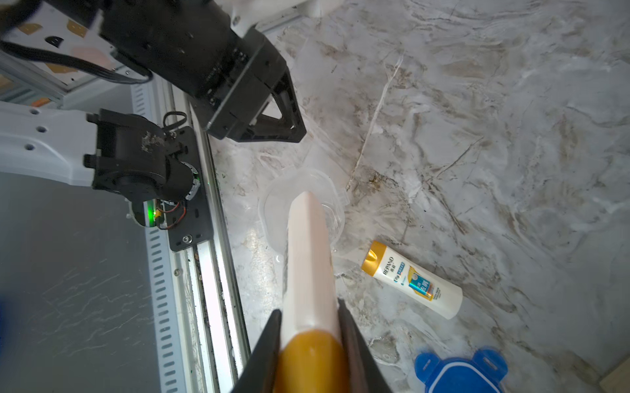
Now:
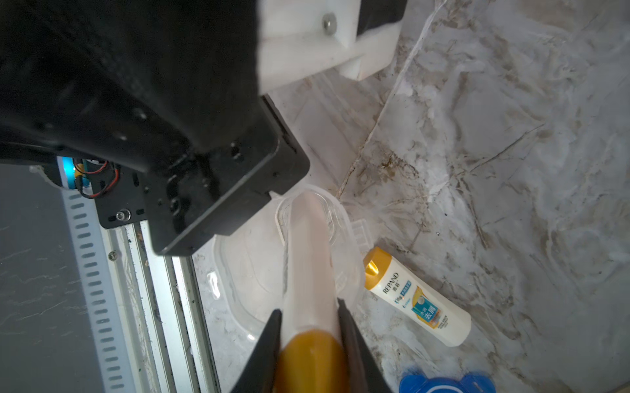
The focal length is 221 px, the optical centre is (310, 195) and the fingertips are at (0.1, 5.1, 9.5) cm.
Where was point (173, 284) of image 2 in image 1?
[219, 293]
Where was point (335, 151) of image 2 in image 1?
[334, 177]
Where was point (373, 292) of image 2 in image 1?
[377, 277]
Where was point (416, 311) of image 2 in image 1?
[413, 287]
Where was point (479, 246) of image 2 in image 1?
[458, 232]
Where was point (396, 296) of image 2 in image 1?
[394, 276]
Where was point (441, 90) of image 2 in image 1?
[403, 126]
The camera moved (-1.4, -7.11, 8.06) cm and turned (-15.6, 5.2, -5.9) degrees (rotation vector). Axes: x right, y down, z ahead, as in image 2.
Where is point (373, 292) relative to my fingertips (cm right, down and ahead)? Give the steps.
Match in image 1: (377, 277)
Lens distortion: small
Without the rotation = (377, 277) rotated by (15.6, -5.2, 5.9) degrees = (347, 217)
Disparity in y = 217 - 292 = -75 px
Pixels from centre = 217 - 195 = 22 px
Depth = (focal length × move down - pixels from centre × move ahead) / disparity = (221 × (-7.11) - 22 × 8.06) / (-75) = (-1571.31 - 177.32) / (-75) = -1748.63 / (-75) = 23.3 cm
Right of the camera ≈ 6.7 cm
Down from the camera ≈ 9.6 cm
From the fingertips = (right, down, depth) - fingertips = (6.7, 9.6, 23.3) - (0.1, 5.1, 9.5) = (6.6, 4.5, 13.8) cm
Is that point where the fingertips would close? no
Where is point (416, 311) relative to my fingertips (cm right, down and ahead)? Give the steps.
Match in image 1: (413, 287)
Lens distortion: small
Without the rotation = (413, 287) rotated by (15.6, -5.2, 5.9) degrees = (377, 228)
Disparity in y = 228 - 311 = -83 px
Pixels from centre = 228 - 195 = 33 px
Depth = (focal length × move down - pixels from centre × move ahead) / disparity = (221 × (-7.11) - 33 × 8.06) / (-83) = (-1571.31 - 265.98) / (-83) = -1837.29 / (-83) = 22.1 cm
Right of the camera ≈ 10.7 cm
Down from the camera ≈ 11.0 cm
From the fingertips = (right, down, depth) - fingertips = (10.7, 11.0, 22.1) - (0.1, 5.1, 9.5) = (10.6, 5.9, 12.6) cm
Is that point where the fingertips would close? no
